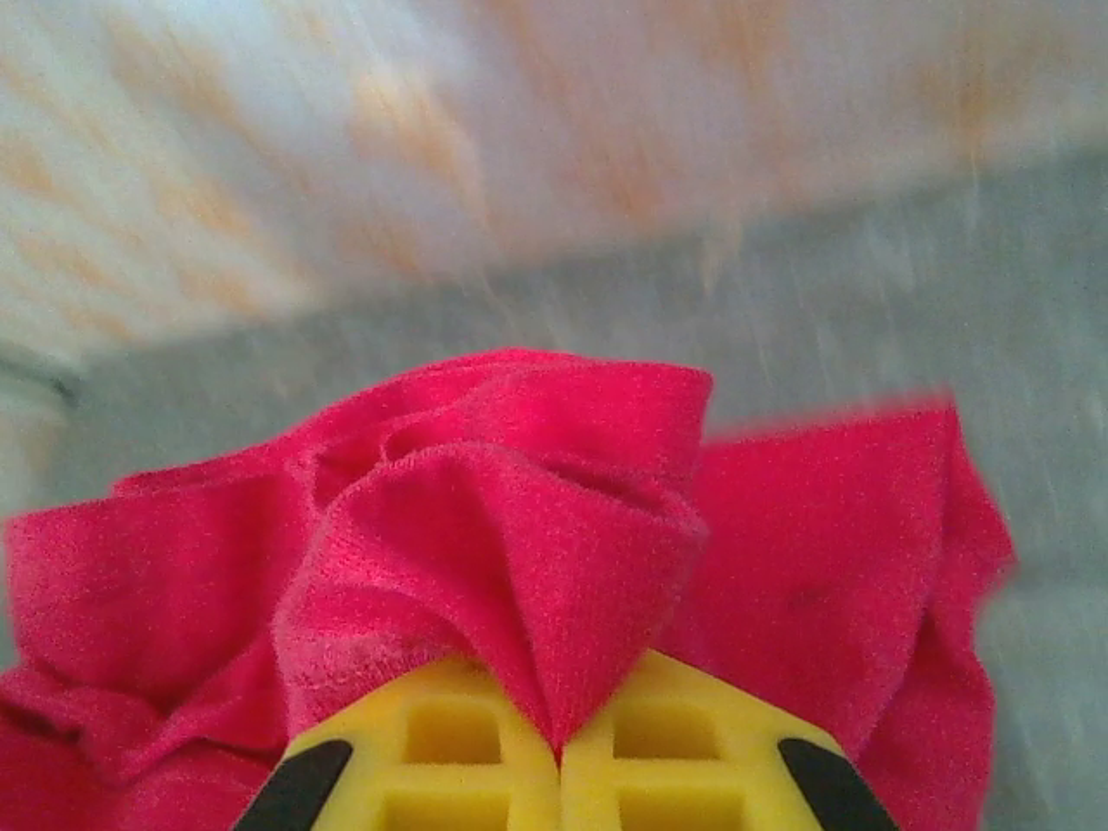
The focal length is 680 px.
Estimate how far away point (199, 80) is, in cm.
27.8
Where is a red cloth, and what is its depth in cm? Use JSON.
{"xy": [513, 509], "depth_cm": 7.6}
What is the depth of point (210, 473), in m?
0.185
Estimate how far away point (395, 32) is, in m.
0.247
